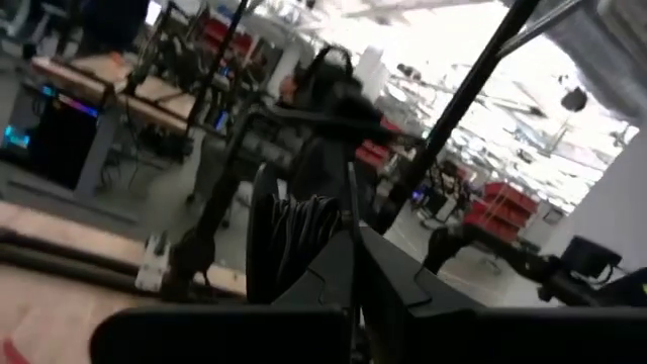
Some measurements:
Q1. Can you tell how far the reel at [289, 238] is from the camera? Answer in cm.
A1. roughly 12.0 centimetres

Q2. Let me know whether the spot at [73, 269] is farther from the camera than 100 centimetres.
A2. no

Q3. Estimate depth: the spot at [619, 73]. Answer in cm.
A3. roughly 291.5 centimetres

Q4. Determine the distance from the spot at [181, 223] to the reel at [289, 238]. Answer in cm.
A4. roughly 264.6 centimetres

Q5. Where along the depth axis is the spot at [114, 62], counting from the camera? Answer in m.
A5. roughly 2.353 metres

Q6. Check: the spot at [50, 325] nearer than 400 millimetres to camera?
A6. no

